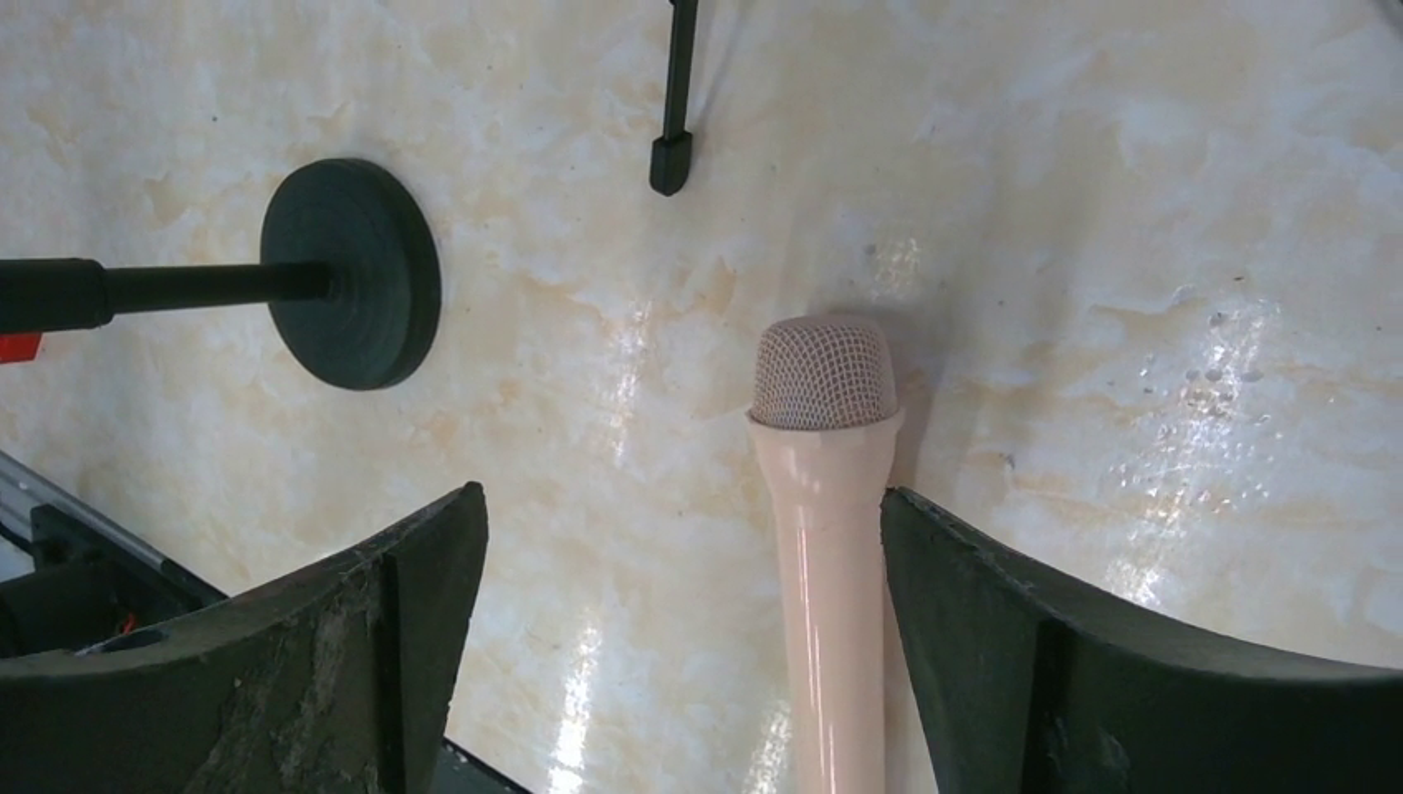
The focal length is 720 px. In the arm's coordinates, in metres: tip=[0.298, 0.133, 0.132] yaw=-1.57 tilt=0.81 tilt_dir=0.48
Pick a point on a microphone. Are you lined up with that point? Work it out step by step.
Microphone: at (826, 412)
Spot straight below the gripper: (793, 434)
Offset right in the image ≈ 0.009 m
Offset up in the image ≈ 0.007 m
Image right, in the arm's axes = (cos(yaw), sin(yaw)) = (cos(-1.57), sin(-1.57)) = (0.001, -1.000)
Image up, in the arm's axes = (-sin(yaw), cos(yaw)) = (1.000, 0.001)
Move = offset right × image right + offset up × image up = 0.009 × (0.001, -1.000) + 0.007 × (1.000, 0.001) = (0.007, -0.009) m
Goal = tip + move = (0.298, 0.133) + (0.007, -0.009) = (0.305, 0.124) m
Length of the move = √(0.007² + (-0.009)²) = 0.011 m
Lined up (within 0.02 m)? 0.011 < 0.02, so yes
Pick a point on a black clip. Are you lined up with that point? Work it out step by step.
Black clip: at (669, 169)
Spot straight below the gripper: (793, 434)
Offset right in the image ≈ -0.058 m
Offset up in the image ≈ 0.083 m
Image right, in the arm's axes = (cos(yaw), sin(yaw)) = (cos(-1.57), sin(-1.57)) = (0.001, -1.000)
Image up, in the arm's axes = (-sin(yaw), cos(yaw)) = (1.000, 0.001)
Move = offset right × image right + offset up × image up = -0.058 × (0.001, -1.000) + 0.083 × (1.000, 0.001) = (0.083, 0.058) m
Goal = tip + move = (0.298, 0.133) + (0.083, 0.058) = (0.381, 0.191) m
Length of the move = √(0.083² + 0.058²) = 0.101 m
Lined up (within 0.02 m)? 0.101 ≥ 0.02, so no
